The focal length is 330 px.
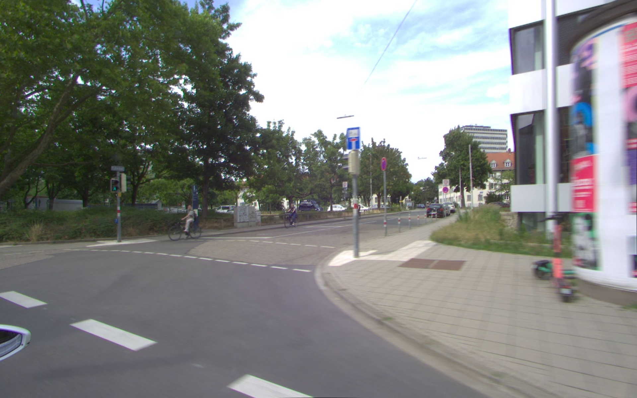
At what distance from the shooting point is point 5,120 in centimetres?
1490

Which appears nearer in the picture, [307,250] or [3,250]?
[307,250]

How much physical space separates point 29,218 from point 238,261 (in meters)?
13.9

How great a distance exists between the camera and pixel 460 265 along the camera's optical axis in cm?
767

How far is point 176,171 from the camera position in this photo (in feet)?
84.5

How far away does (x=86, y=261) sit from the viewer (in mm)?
9207

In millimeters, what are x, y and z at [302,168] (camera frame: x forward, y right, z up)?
(33931, -1718, 3657)

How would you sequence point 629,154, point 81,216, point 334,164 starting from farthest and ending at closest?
point 334,164 > point 81,216 > point 629,154

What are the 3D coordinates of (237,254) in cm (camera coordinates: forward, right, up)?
(1045, -262, -152)

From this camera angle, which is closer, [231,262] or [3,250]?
[231,262]

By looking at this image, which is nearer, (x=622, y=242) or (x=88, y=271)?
(x=622, y=242)

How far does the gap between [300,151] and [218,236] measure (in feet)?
59.1

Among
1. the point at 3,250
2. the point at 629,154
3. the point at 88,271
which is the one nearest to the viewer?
the point at 629,154

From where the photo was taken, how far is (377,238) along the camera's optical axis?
563 inches

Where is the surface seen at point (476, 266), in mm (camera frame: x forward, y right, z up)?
(7442, 3608, -1352)

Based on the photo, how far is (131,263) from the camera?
348 inches

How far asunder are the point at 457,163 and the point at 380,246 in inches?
2749

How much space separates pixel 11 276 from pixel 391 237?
12610 millimetres

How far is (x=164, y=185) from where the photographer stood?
3914 centimetres

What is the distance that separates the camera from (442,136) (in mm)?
79733

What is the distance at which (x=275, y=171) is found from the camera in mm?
29456

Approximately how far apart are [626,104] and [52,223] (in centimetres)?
2106

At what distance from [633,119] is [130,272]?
9.60m
